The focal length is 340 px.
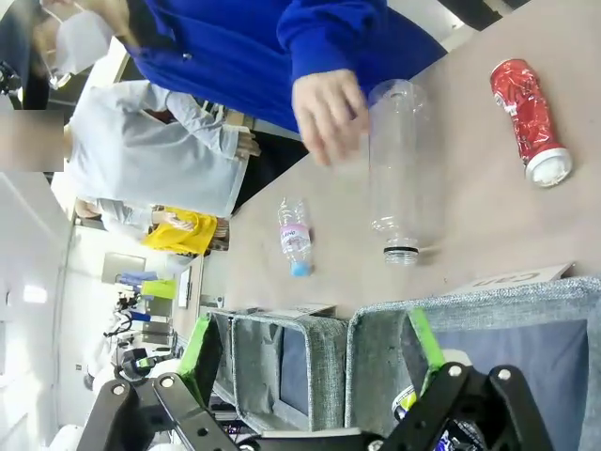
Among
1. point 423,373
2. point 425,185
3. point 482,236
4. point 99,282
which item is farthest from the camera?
point 99,282

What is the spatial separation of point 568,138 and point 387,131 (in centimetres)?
21.6

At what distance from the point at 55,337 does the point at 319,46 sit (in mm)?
5300

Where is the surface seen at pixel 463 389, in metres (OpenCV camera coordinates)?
(0.048, 0.046, 0.085)

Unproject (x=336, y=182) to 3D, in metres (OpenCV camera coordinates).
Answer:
(0.064, -0.090, 0.612)

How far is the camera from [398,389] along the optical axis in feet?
1.225

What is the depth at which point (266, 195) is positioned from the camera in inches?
36.47

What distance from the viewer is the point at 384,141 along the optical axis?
15.64 inches

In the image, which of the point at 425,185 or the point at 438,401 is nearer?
the point at 438,401

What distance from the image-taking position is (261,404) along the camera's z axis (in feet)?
2.111

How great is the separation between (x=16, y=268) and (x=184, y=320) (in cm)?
205.1

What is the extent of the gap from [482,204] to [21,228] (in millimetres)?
3830

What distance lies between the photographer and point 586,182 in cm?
22.5

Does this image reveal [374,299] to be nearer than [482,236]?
No

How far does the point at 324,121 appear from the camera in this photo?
1.180 feet

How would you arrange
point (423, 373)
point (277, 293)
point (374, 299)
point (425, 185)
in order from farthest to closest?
point (277, 293) > point (374, 299) > point (425, 185) > point (423, 373)

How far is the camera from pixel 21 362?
101.23 inches

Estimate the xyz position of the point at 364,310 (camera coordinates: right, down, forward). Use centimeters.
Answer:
(6.7, 8.2, 34.7)

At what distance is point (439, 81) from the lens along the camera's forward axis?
16.14 inches

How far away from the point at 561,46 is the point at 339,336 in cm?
45.4

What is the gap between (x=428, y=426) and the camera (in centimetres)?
7.1

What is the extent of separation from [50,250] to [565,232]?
4.888 meters

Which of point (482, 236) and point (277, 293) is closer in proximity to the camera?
point (482, 236)
